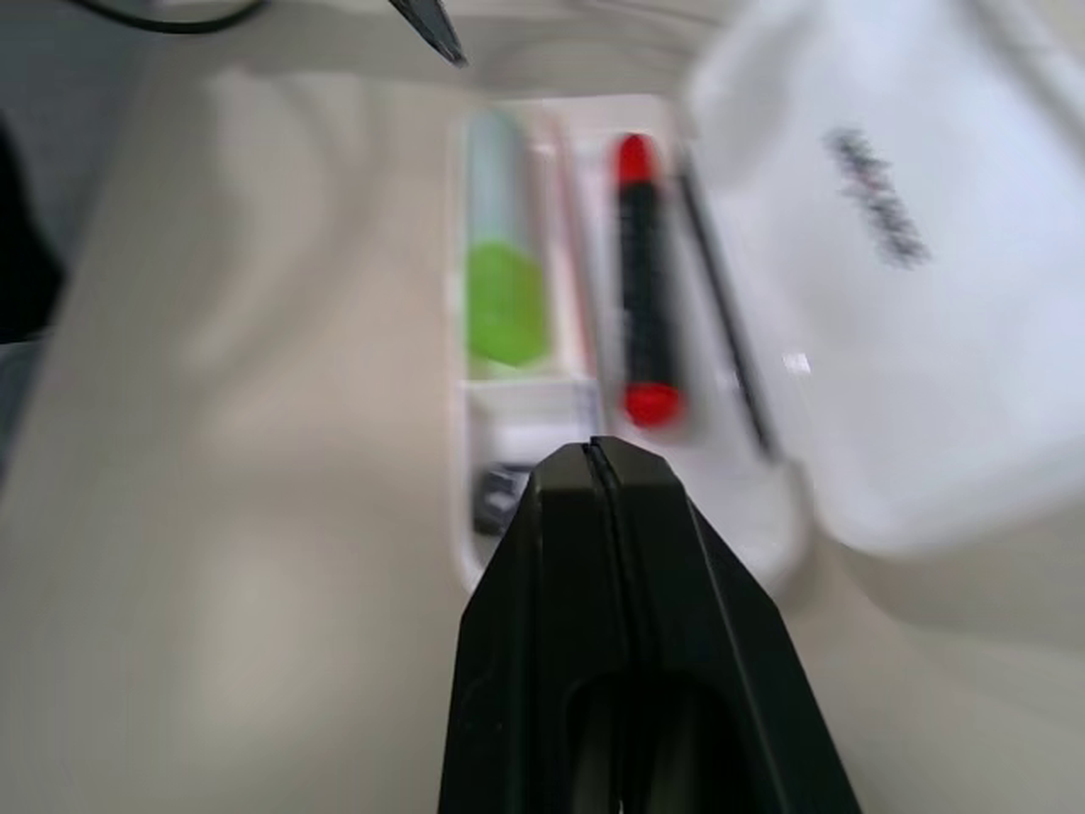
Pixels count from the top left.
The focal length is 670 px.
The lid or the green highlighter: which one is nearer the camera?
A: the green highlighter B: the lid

B

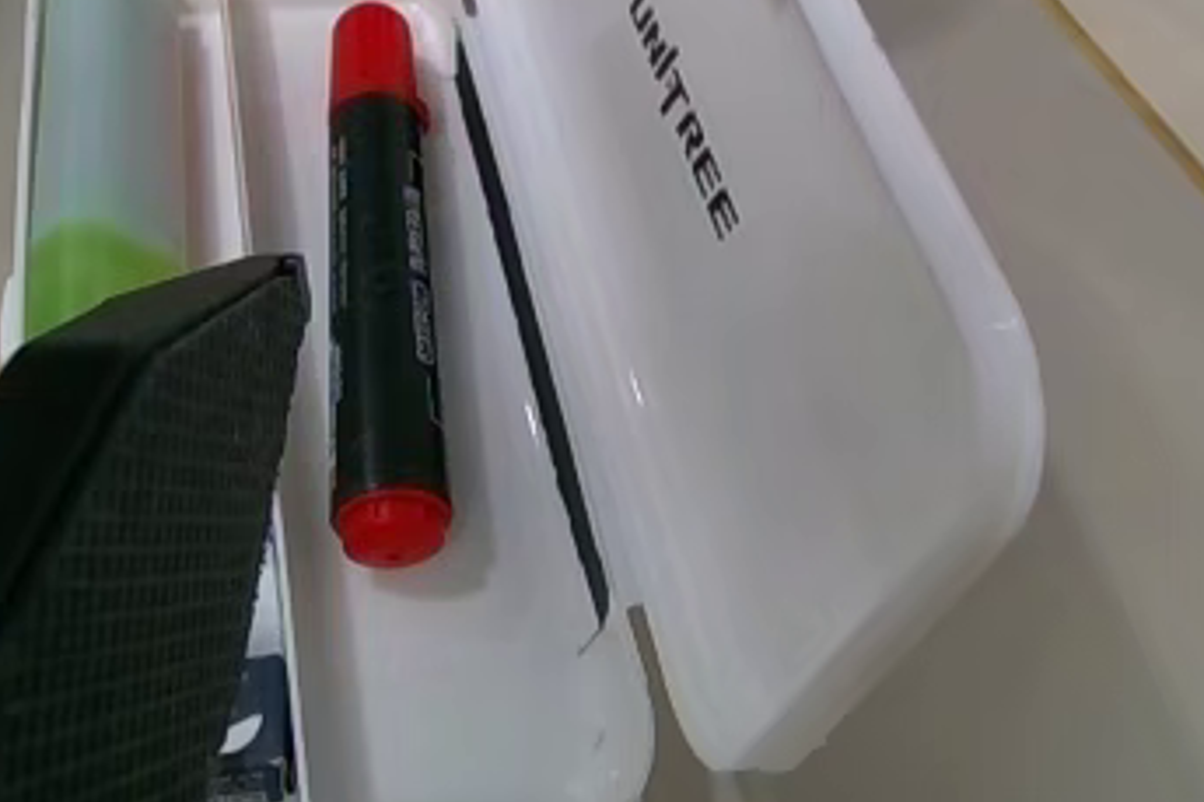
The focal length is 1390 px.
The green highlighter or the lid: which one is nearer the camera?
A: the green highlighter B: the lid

B

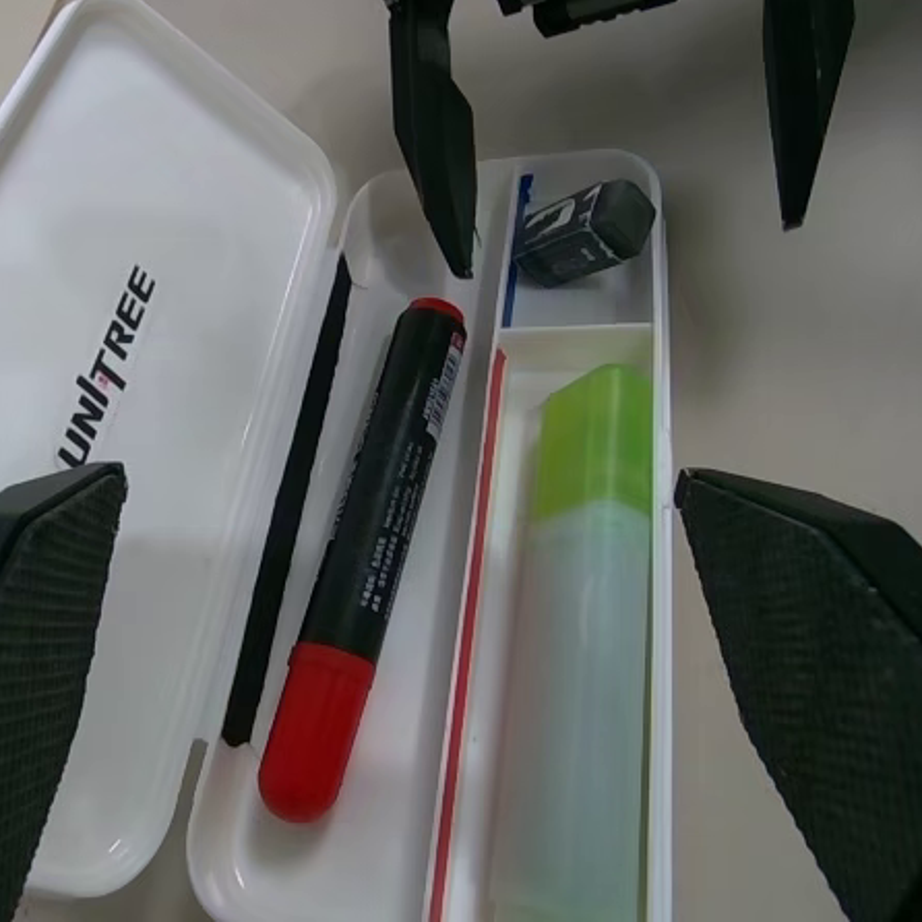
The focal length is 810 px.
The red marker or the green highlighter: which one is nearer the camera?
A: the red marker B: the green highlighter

B

